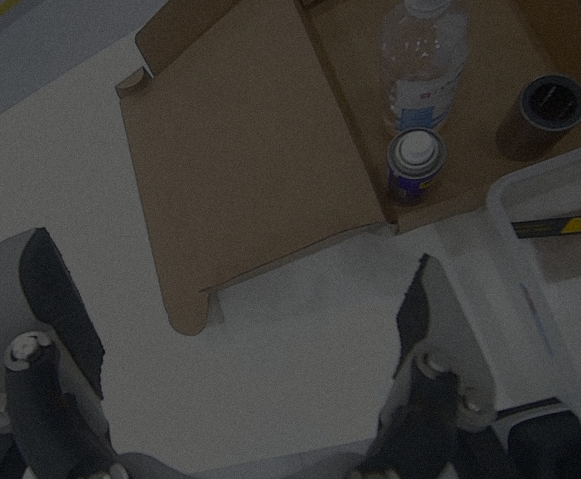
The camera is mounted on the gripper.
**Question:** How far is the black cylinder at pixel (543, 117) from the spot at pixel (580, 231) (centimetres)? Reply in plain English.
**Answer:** About 10.8 cm apart.

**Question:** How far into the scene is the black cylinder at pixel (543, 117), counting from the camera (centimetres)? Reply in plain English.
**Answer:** That's 33.3 cm.

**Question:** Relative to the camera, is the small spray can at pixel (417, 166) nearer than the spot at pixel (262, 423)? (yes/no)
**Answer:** Yes

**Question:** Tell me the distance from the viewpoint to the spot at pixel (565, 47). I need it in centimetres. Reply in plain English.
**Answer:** It's roughly 35.5 cm from the lens.

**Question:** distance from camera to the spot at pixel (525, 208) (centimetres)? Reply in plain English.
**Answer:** About 36.5 cm.

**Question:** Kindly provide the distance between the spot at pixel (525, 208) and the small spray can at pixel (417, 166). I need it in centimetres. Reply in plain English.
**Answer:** Around 14.4 cm.

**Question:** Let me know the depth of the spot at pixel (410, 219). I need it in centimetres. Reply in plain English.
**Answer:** About 32.8 cm from the camera.

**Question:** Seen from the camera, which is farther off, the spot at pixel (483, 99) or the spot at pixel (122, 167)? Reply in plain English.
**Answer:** The spot at pixel (122, 167) is deeper.

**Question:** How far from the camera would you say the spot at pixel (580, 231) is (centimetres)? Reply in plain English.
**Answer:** Maybe 34.5 cm.

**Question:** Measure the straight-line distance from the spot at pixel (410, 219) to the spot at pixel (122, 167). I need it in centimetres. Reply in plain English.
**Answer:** 37.7 cm or so.

